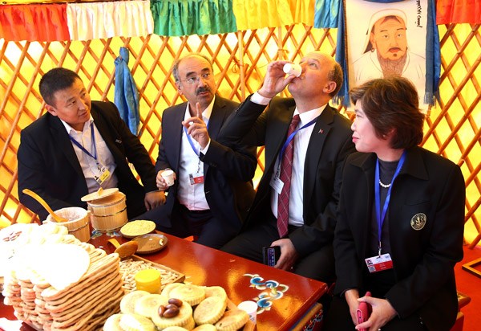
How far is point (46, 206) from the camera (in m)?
1.580
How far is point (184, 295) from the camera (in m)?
1.057
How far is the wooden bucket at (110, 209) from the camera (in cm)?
171.0
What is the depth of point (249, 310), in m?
1.168
